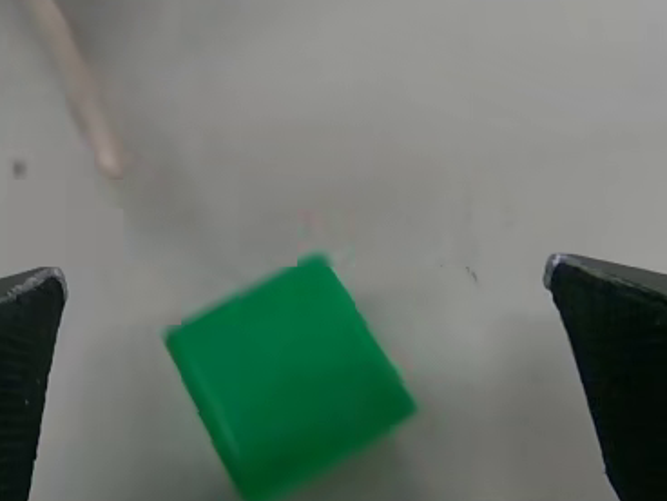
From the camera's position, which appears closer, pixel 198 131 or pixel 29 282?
pixel 29 282

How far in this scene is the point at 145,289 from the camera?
13.0 centimetres

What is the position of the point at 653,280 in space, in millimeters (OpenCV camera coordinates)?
(37, 3, 89)

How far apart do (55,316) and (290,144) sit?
0.066 m

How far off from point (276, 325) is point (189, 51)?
0.241 ft

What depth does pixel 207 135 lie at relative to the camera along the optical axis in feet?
0.476

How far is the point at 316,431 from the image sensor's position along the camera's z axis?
10.2 centimetres

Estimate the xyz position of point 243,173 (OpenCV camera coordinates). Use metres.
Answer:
(-0.018, -0.016, 0.143)

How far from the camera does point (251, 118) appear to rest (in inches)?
5.81

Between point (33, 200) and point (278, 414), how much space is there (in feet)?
0.231

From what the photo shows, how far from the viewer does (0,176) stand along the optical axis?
0.137m

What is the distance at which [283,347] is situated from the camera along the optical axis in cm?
10.7

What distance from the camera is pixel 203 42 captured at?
0.501 ft

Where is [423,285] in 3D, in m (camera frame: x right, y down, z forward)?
(0.016, 0.006, 0.136)

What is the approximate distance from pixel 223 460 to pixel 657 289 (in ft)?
0.195

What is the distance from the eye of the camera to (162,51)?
151mm

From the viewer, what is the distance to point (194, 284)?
0.131m

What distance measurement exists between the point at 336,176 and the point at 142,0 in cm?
6.1

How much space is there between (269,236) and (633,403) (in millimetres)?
73
